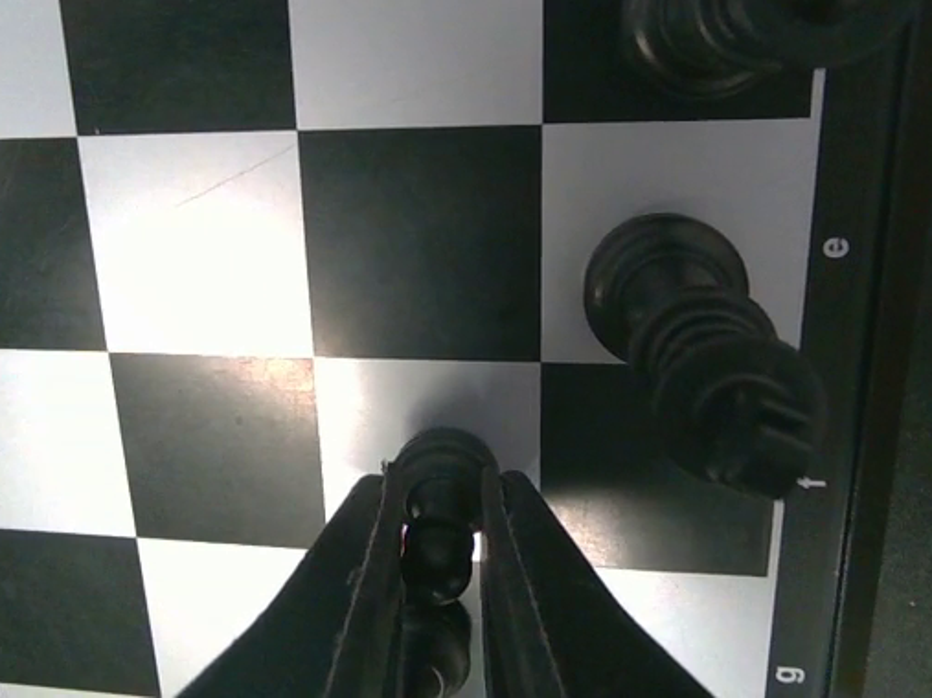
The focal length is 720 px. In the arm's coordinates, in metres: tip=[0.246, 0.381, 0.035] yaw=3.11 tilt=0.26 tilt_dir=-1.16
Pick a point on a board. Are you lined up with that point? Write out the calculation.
Board: pixel (192, 239)
Spot straight below the gripper: (441, 509)
Offset right in the picture: about -0.035 m
Offset up in the picture: about 0.035 m
Picture right, in the arm's axes = (cos(yaw), sin(yaw)) = (cos(3.11), sin(3.11)) = (-1.000, 0.032)
Picture up, in the arm's axes = (-sin(yaw), cos(yaw)) = (-0.032, -1.000)
Move = offset right * picture right + offset up * picture up = -0.035 * (-1.000, 0.032) + 0.035 * (-0.032, -1.000) = (0.034, -0.036) m
New position = tip + move = (0.246, 0.381) + (0.034, -0.036) = (0.280, 0.345) m
Length of the move = sqrt(0.034^2 + (-0.036)^2) = 0.050 m
Lined up (within 0.02 m)? 0.050 >= 0.02, so no
